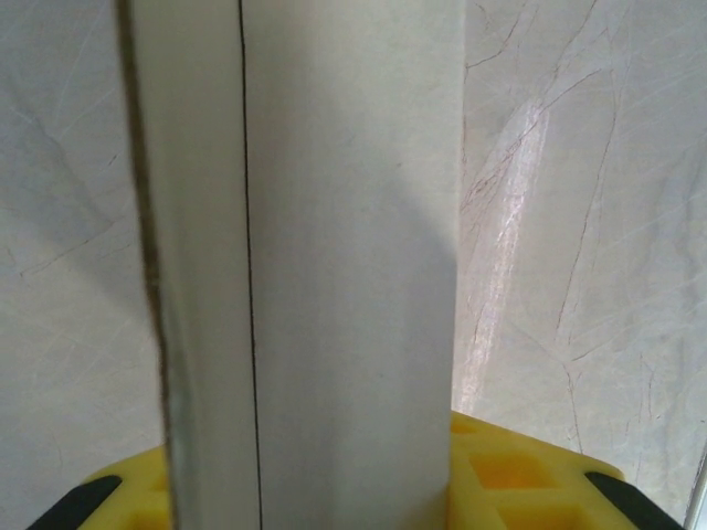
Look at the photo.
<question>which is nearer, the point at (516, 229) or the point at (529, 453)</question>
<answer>the point at (529, 453)</answer>
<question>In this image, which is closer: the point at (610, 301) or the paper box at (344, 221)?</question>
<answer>the paper box at (344, 221)</answer>
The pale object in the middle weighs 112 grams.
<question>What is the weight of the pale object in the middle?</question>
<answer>112 grams</answer>
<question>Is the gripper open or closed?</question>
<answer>Open, with its fingers apart</answer>
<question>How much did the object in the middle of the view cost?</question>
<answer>I can't tell its price from the photo.</answer>
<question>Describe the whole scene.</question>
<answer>A pale cream, box-like object with a thin dark seam running down it fills the middle of the view. Behind it is a grey, marble-patterned surface with dark veins and a bright streak of reflected light. Yellow gripper fingers with black parts show at the bottom on both sides.</answer>
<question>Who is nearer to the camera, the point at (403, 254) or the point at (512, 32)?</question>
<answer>the point at (403, 254)</answer>
